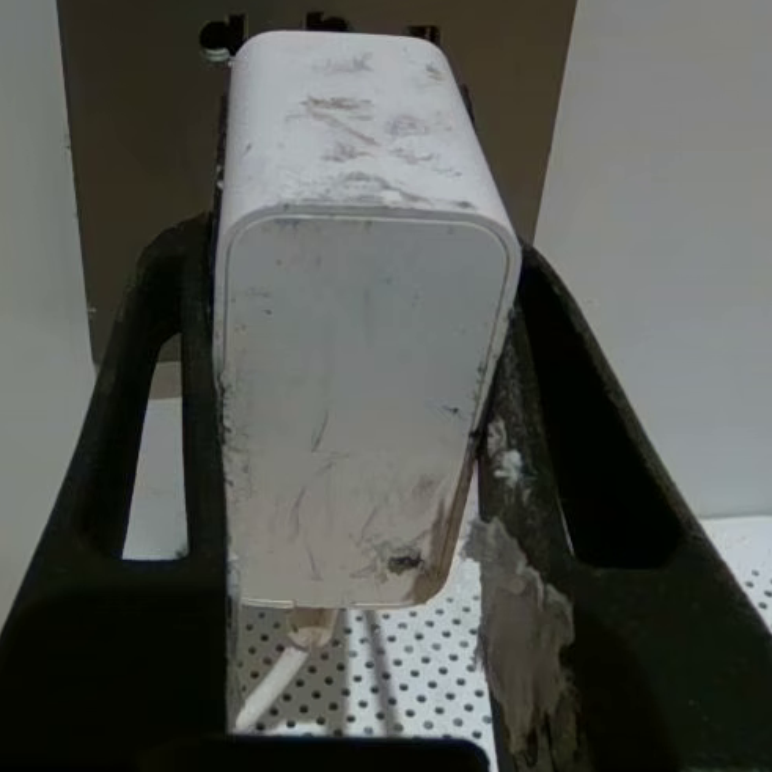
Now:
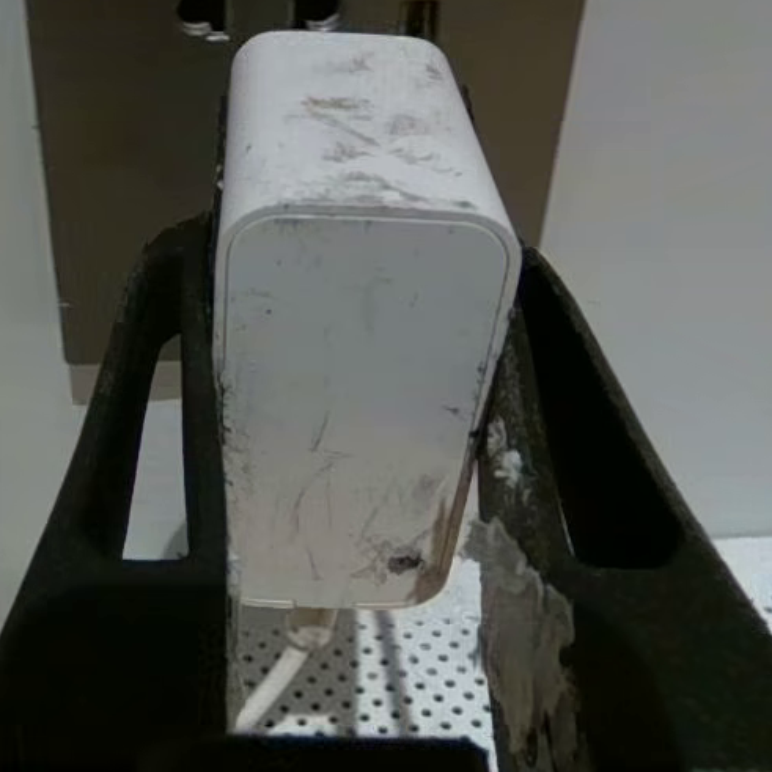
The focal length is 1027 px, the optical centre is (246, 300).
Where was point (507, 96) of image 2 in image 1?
[502, 113]
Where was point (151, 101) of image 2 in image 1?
[176, 122]
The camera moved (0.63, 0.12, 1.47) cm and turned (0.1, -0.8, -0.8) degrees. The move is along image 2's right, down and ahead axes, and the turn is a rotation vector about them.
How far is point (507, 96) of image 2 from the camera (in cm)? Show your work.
In image 1: (502, 113)
Lens distortion: small
Corrected for the turn = (502, 113) rotated by (-0.1, 0.8, 0.8) degrees = (520, 118)
Parallax in y = 118 - 96 = 22 px
Pixels from centre = 118 - 300 = -182 px
Depth = (focal length * move down - pixels from centre * move ahead) / parallax = (1027 * 0.12 - (-182) * 1.47) / 22 = (123.24 - (-267.54)) / 22 = 390.78 / 22 = 17.8 cm
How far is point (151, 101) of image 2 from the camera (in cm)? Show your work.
In image 1: (176, 122)
Lens distortion: small
Corrected for the turn = (176, 122) rotated by (-0.1, 0.8, 0.8) degrees = (193, 123)
Parallax in x = 193 - 151 = 42 px
Pixels from centre = 193 - 246 = -53 px
Depth = (focal length * move right - pixels from centre * move ahead) / parallax = (1027 * 0.63 - (-53) * 1.47) / 42 = (647.01 - (-77.91)) / 42 = 724.92 / 42 = 17.3 cm
